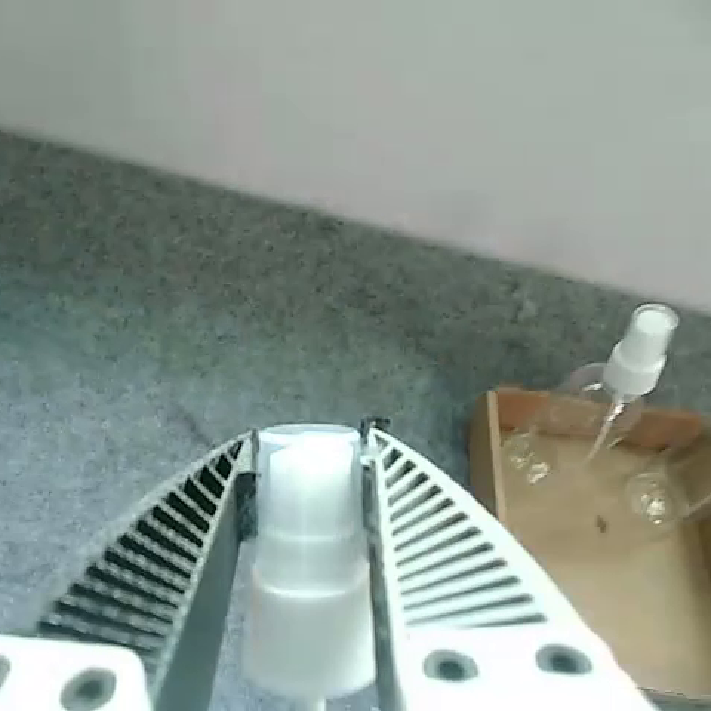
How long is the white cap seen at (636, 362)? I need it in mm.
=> 45
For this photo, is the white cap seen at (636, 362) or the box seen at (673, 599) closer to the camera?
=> white cap
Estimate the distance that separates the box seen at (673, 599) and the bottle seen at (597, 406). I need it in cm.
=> 13.1
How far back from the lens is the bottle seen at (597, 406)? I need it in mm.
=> 340
